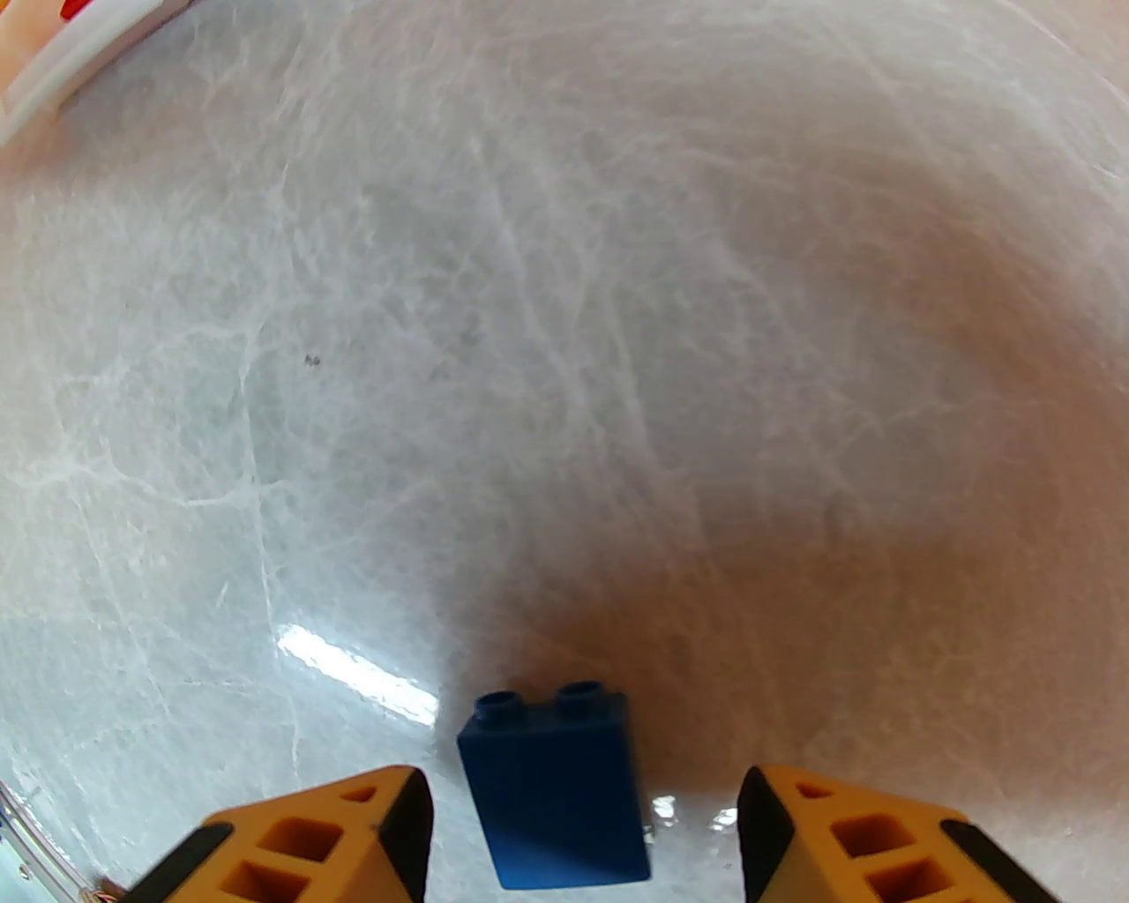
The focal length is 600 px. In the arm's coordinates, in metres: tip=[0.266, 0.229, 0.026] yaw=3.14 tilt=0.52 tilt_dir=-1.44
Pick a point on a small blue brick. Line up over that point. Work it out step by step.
Small blue brick: pixel (551, 794)
Where the gripper would land: (586, 755)
Offset right in the picture ≈ -0.007 m
Offset up in the picture ≈ -0.009 m
Picture right, in the arm's axes = (cos(yaw), sin(yaw)) = (cos(3.14), sin(3.14)) = (-1.000, 0.002)
Picture up, in the arm's axes = (-sin(yaw), cos(yaw)) = (-0.002, -1.000)
Move = offset right × picture right + offset up × picture up = -0.007 × (-1.000, 0.002) + (-0.009) × (-0.002, -1.000) = (0.007, 0.009) m
Goal = tip + move = (0.266, 0.229) + (0.007, 0.009) = (0.273, 0.238) m
Distance to move = √(0.007² + 0.009²) = 0.011 m
Already lined up (within 0.02 m)? 0.011 < 0.02, so yes
